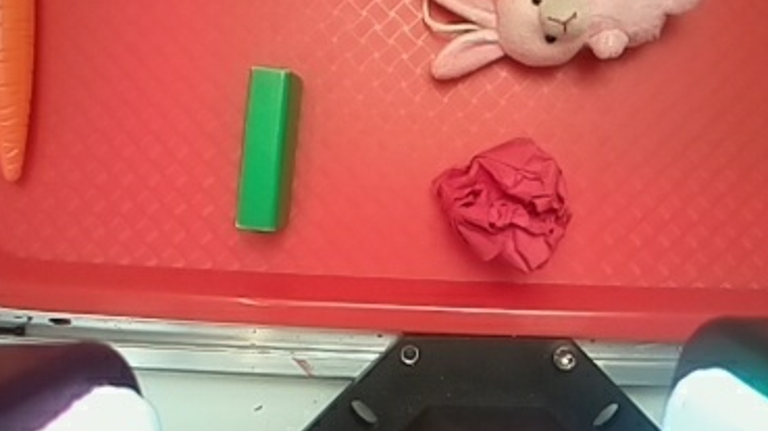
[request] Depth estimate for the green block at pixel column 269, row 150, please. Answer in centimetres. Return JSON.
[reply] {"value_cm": 26.7}
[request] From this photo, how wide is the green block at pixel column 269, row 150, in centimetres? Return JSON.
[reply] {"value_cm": 2.0}
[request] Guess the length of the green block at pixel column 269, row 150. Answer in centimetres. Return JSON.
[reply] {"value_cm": 6.3}
